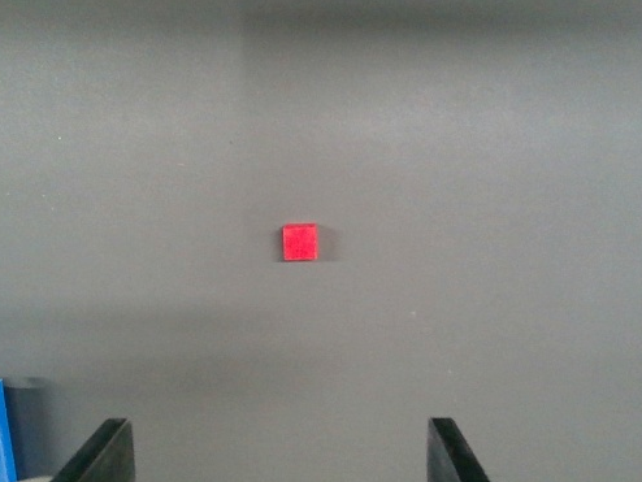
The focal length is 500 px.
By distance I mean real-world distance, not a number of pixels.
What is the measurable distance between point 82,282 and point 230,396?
227 mm

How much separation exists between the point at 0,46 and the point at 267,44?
300 millimetres

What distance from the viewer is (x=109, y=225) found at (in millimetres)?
582

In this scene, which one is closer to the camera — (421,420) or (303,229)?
(303,229)

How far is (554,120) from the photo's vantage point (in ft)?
1.874

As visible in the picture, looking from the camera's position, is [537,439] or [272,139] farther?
[537,439]

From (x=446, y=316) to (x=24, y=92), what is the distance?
552mm

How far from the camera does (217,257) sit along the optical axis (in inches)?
23.18

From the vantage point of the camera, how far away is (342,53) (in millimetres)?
560

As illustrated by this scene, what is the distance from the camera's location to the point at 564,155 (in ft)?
1.890

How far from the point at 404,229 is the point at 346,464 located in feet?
1.000

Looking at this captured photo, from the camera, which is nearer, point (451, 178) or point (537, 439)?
point (451, 178)

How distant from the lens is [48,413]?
2.009ft

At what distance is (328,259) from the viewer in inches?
23.23

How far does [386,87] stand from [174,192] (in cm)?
26.7

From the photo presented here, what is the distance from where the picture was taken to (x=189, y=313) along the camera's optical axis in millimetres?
597

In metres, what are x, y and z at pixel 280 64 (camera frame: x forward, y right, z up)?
(0.561, -0.045, 0.195)

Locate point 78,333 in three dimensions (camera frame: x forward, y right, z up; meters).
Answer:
(0.599, -0.296, -0.113)

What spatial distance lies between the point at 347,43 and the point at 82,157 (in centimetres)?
32.7

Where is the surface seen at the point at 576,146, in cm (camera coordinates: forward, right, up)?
(57.5, 28.6, 10.6)

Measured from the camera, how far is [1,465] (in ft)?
1.881
